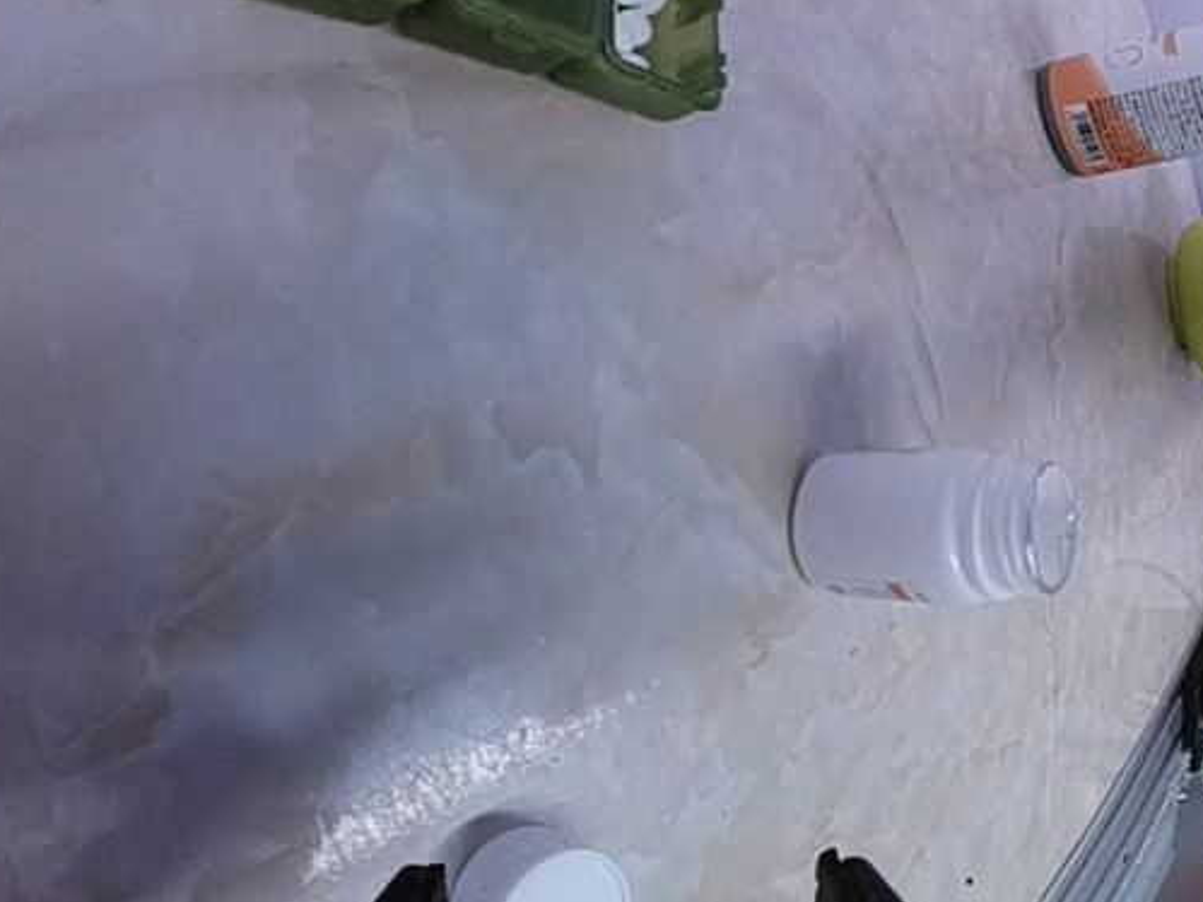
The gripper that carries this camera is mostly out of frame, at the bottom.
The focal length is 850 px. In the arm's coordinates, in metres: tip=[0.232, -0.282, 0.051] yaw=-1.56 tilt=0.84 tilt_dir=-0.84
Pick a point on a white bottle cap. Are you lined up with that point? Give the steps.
White bottle cap: pixel (538, 900)
Spot straight below the gripper: (453, 807)
Error right in the picture: about 0.008 m
Error up in the picture: about -0.015 m
Picture right, in the arm's axes = (cos(yaw), sin(yaw)) = (cos(-1.56), sin(-1.56)) = (0.011, -1.000)
Picture up, in the arm's axes = (-sin(yaw), cos(yaw)) = (1.000, 0.011)
Move = error right * picture right + error up * picture up = 0.008 * (0.011, -1.000) + (-0.015) * (1.000, 0.011) = (-0.015, -0.008) m
Target = tip + move = (0.232, -0.282) + (-0.015, -0.008) = (0.217, -0.290) m
Distance to move = sqrt((-0.015)^2 + (-0.008)^2) = 0.017 m
Lined up (within 0.02 m)? 0.017 < 0.02, so yes
